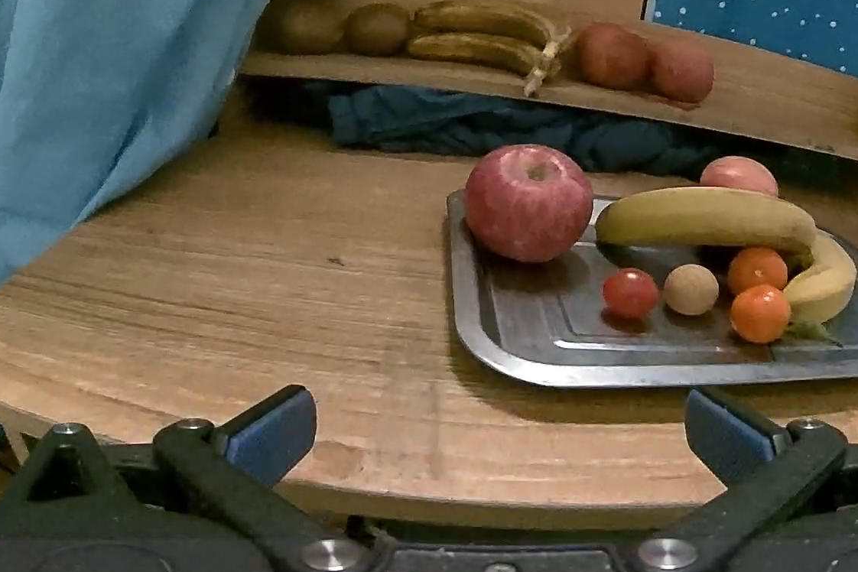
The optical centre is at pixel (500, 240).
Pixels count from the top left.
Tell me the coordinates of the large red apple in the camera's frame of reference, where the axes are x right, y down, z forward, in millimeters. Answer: 15, -24, 274
